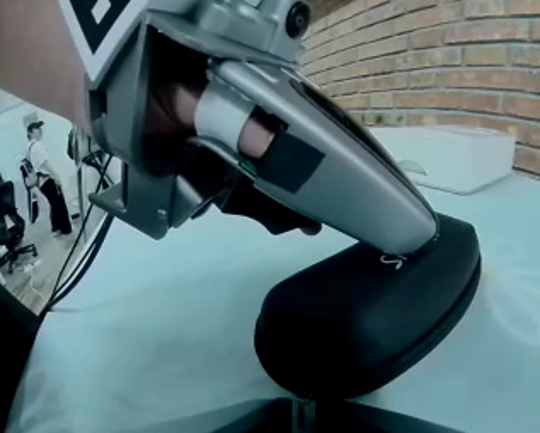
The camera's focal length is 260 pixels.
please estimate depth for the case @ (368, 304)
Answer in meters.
0.090 m
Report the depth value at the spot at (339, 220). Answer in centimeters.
10.0 cm
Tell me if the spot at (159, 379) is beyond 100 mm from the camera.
Yes
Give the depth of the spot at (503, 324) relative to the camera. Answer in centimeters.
11.2 cm
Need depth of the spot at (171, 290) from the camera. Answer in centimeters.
21.4 cm
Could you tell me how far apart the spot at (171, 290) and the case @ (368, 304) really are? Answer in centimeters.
17.9 cm
